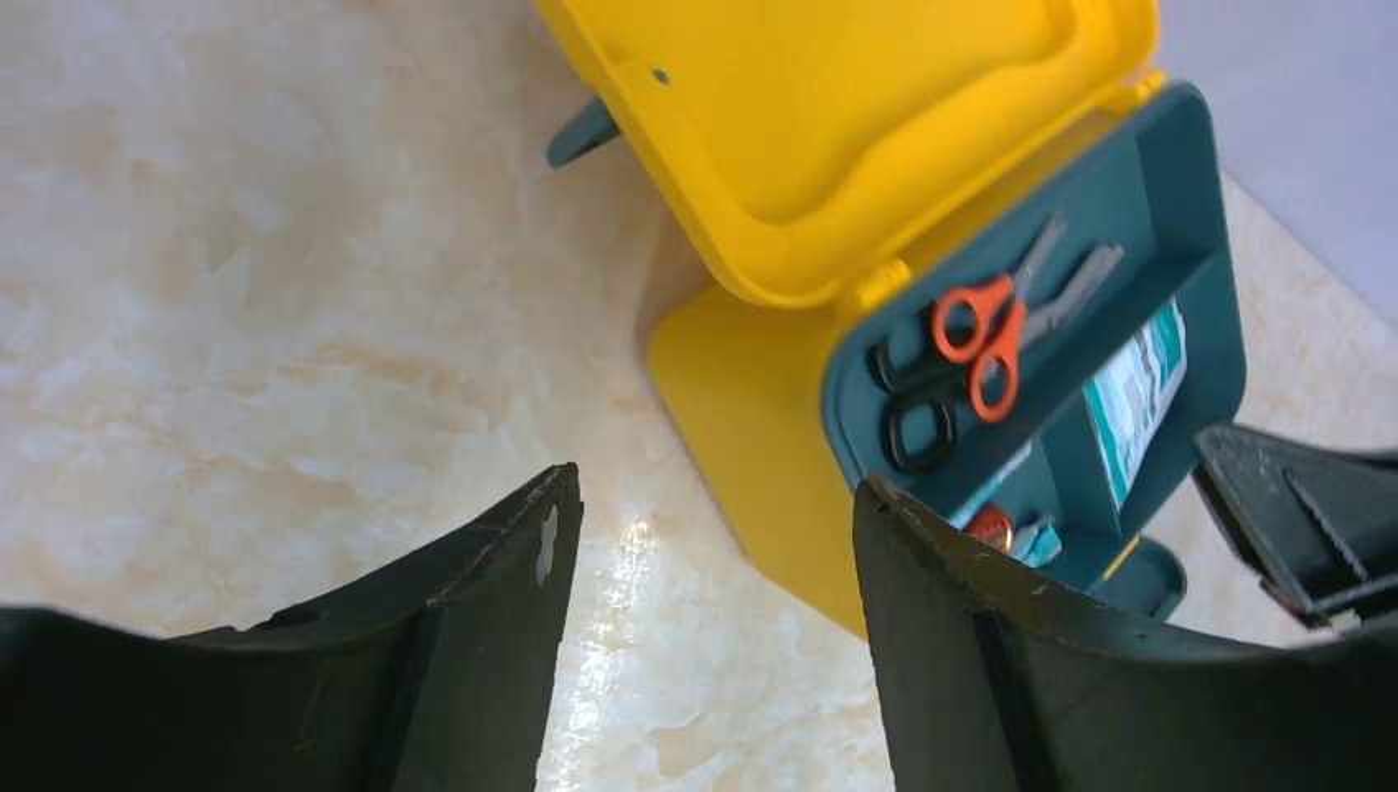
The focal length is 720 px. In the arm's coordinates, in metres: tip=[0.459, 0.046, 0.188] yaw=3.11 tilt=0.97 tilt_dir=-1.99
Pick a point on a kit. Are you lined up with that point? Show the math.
Kit: at (933, 165)
Going straight down, the gripper lands at: (518, 441)
Offset right in the image ≈ 0.110 m
Offset up in the image ≈ 0.098 m
Image right, in the arm's axes = (cos(yaw), sin(yaw)) = (cos(3.11), sin(3.11)) = (-1.000, 0.032)
Image up, in the arm's axes = (-sin(yaw), cos(yaw)) = (-0.032, -1.000)
Move = offset right · image right + offset up · image up = 0.110 · (-1.000, 0.032) + 0.098 · (-0.032, -1.000) = (-0.113, -0.094) m
New position = tip + move = (0.459, 0.046) + (-0.113, -0.094) = (0.346, -0.048) m
Length of the move = √((-0.113)² + (-0.094)²) = 0.147 m
Lined up (within 0.02 m)? 0.147 ≥ 0.02, so no
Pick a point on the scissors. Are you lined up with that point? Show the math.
Scissors: at (988, 350)
Going straight down, the gripper lands at: (518, 441)
Offset right in the image ≈ 0.137 m
Offset up in the image ≈ 0.035 m
Image right, in the arm's axes = (cos(yaw), sin(yaw)) = (cos(3.11), sin(3.11)) = (-1.000, 0.032)
Image up, in the arm's axes = (-sin(yaw), cos(yaw)) = (-0.032, -1.000)
Move = offset right · image right + offset up · image up = 0.137 · (-1.000, 0.032) + 0.035 · (-0.032, -1.000) = (-0.138, -0.031) m
New position = tip + move = (0.459, 0.046) + (-0.138, -0.031) = (0.321, 0.015) m
Length of the move = √((-0.138)² + (-0.031)²) = 0.141 m
Lined up (within 0.02 m)? 0.141 ≥ 0.02, so no
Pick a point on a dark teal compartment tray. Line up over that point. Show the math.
Dark teal compartment tray: at (1138, 193)
Going straight down, the gripper lands at: (518, 441)
Offset right in the image ≈ 0.237 m
Offset up in the image ≈ 0.107 m
Image right, in the arm's axes = (cos(yaw), sin(yaw)) = (cos(3.11), sin(3.11)) = (-1.000, 0.032)
Image up, in the arm's axes = (-sin(yaw), cos(yaw)) = (-0.032, -1.000)
Move = offset right · image right + offset up · image up = 0.237 · (-1.000, 0.032) + 0.107 · (-0.032, -1.000) = (-0.240, -0.099) m
New position = tip + move = (0.459, 0.046) + (-0.240, -0.099) = (0.219, -0.053) m
Length of the move = √((-0.240)² + (-0.099)²) = 0.260 m
Already lined up (within 0.02 m)? 0.260 ≥ 0.02, so no
